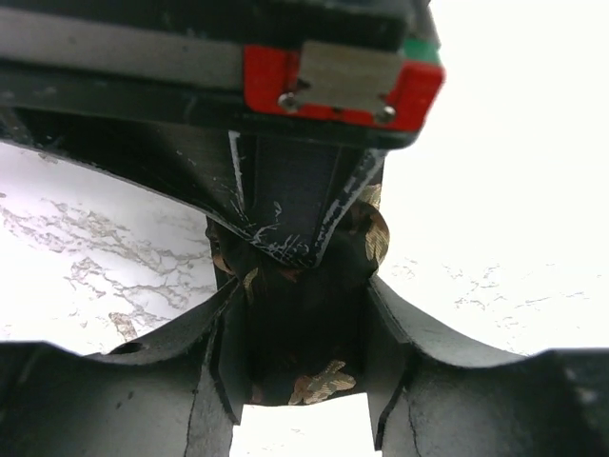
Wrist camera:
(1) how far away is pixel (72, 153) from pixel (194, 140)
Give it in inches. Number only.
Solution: 0.9
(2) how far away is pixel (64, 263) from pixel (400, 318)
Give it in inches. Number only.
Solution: 5.9
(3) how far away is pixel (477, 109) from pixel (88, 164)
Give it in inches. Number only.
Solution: 5.3
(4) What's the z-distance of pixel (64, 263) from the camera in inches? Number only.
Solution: 6.5
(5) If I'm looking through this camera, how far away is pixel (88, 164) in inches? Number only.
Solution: 2.8
